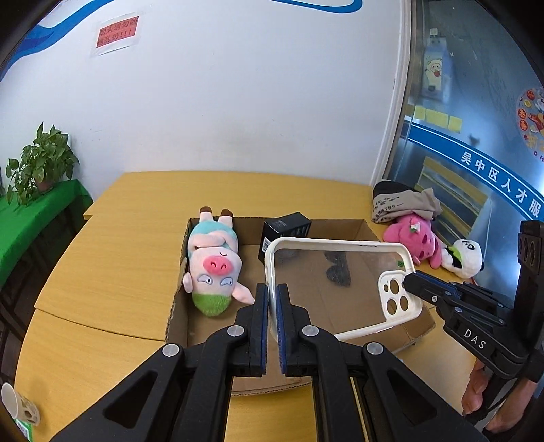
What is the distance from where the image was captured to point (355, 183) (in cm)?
106.0

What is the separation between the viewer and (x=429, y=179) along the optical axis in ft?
2.55

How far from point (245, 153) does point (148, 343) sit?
0.83 metres

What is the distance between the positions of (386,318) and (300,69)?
36.67 inches

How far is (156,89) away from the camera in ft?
2.12

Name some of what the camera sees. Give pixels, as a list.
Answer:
- case (340,289)

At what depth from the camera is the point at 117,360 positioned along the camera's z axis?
8.89 inches

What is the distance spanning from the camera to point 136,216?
0.55 m

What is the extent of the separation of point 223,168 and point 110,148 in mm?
611

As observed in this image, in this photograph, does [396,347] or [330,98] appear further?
[330,98]

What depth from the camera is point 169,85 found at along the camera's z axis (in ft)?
2.12

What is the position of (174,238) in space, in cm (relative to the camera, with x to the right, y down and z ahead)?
(-24.4, 1.0, 49.6)

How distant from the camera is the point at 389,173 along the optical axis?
3.347ft

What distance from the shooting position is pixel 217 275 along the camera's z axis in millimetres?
311

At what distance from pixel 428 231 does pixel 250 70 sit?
89.0 centimetres

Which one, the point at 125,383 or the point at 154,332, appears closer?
the point at 125,383

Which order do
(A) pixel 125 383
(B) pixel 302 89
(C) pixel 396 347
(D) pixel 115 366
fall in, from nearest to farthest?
(A) pixel 125 383
(D) pixel 115 366
(C) pixel 396 347
(B) pixel 302 89

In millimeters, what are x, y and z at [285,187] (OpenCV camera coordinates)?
(66, -193, 853)
